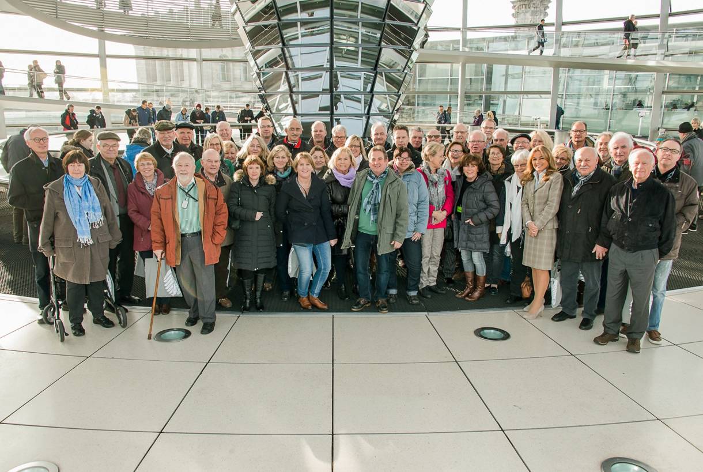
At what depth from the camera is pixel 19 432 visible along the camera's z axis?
3.10m

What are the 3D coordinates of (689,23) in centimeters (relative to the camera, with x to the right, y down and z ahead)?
(1578, -990, 2170)

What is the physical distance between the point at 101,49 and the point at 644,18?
28.2 m

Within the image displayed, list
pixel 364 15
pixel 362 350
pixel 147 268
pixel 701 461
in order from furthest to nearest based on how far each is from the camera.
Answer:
pixel 364 15
pixel 147 268
pixel 362 350
pixel 701 461

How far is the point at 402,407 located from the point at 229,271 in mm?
3326

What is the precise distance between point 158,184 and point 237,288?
1786mm

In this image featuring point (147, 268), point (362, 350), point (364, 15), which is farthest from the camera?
point (364, 15)

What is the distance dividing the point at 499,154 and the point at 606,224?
168 centimetres

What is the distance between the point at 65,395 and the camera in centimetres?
355

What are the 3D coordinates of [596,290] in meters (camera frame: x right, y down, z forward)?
(2.59, 0.58, 4.91)

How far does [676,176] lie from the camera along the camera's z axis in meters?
4.40

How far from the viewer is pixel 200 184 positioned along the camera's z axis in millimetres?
4613

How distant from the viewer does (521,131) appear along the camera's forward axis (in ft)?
54.1

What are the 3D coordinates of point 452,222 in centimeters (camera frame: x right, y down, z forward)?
(130, -17, 599)

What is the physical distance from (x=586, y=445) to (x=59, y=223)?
473 cm

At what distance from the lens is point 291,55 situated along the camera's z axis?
31.8 ft

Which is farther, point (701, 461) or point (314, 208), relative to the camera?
point (314, 208)

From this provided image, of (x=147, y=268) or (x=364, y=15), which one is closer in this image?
(x=147, y=268)

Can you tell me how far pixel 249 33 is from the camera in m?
10.0

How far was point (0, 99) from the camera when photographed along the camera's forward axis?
18344mm

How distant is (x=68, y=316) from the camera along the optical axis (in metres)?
5.01

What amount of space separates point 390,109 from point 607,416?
29.4 feet

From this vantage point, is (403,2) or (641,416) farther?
(403,2)
